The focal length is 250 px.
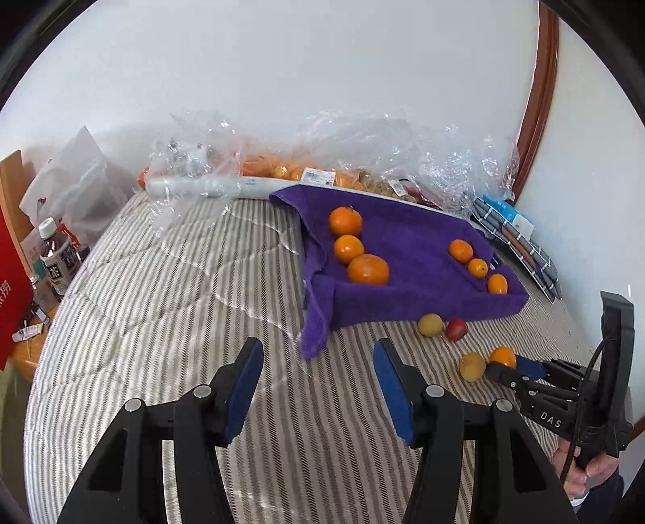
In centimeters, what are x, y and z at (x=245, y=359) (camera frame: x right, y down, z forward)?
(-2.9, 3.1, 9.1)

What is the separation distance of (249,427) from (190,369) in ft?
0.195

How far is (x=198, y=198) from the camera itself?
0.325 m

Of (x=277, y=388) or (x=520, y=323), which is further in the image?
(x=520, y=323)

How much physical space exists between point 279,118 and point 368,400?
47.6 centimetres

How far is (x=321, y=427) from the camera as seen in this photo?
14.5cm

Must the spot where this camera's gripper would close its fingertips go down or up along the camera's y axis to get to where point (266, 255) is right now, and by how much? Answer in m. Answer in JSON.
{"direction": "up", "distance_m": 0.061}

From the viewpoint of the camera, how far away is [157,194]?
0.774 ft

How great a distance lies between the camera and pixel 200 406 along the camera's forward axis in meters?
0.063

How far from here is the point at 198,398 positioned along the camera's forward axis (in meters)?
0.067

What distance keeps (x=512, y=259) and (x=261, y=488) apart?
60.7cm

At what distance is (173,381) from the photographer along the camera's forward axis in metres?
0.143

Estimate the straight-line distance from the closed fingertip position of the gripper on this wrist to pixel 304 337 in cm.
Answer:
5.9

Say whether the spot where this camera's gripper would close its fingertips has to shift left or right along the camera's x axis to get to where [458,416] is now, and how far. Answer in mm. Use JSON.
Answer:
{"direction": "right", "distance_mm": 44}

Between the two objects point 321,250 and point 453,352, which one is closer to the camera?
point 453,352

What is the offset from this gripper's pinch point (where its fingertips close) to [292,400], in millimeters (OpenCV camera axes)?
(-18, 49, 27)

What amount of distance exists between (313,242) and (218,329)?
13.9 centimetres

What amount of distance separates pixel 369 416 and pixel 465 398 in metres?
0.097

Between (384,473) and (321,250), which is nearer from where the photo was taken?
(384,473)

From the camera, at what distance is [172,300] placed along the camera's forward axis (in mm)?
195

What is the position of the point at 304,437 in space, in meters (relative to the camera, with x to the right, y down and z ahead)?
(-0.009, 0.103, 0.138)

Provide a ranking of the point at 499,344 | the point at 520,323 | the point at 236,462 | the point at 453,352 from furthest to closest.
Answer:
1. the point at 520,323
2. the point at 499,344
3. the point at 453,352
4. the point at 236,462

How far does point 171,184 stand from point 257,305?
18.9cm

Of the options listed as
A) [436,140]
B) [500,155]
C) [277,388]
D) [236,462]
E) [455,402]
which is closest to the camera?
[455,402]

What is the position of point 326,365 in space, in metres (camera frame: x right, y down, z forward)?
(0.007, 0.067, 0.184)

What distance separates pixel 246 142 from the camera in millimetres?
416

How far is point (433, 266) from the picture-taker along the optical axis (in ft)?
1.021
